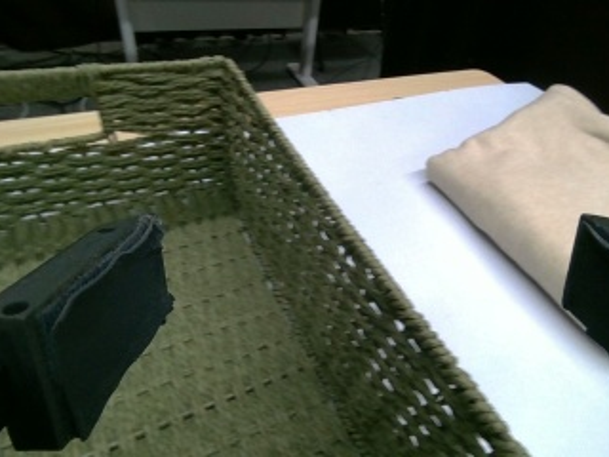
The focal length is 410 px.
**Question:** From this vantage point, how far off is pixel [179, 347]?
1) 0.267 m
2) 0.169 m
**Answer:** 1)

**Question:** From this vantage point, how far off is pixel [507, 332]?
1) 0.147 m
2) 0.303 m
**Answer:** 2)

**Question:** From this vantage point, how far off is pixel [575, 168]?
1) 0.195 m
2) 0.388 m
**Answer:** 2)

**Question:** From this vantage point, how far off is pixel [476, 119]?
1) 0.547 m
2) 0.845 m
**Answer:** 1)

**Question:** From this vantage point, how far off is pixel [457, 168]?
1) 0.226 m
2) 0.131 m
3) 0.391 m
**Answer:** 3)

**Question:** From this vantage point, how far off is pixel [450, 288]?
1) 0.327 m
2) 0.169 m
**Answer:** 1)

